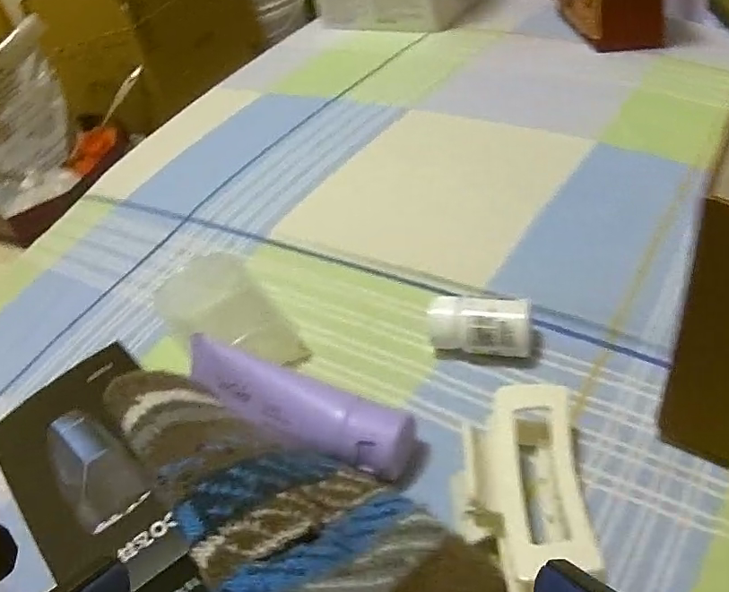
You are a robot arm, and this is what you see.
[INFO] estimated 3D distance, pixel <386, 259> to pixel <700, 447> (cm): 19.9
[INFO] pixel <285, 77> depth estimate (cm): 59.5
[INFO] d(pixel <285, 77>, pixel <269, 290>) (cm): 29.5
